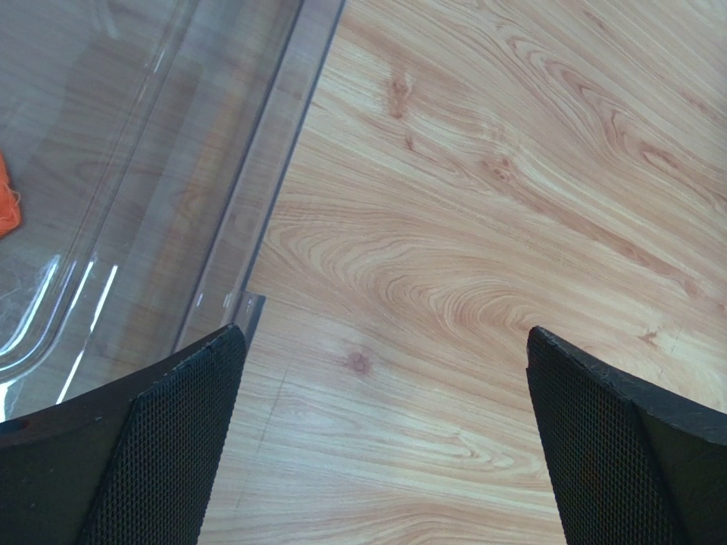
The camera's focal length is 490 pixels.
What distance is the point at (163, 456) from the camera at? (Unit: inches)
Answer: The camera is 3.9 in from the point at (163, 456).
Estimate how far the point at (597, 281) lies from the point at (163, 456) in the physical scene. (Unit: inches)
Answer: About 14.0 in, straight-line.
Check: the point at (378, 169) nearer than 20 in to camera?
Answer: Yes
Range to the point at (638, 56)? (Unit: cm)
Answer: Maybe 42.3 cm.
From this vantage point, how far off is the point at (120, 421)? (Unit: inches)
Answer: I'd say 3.3 in.
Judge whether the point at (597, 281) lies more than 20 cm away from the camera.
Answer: Yes
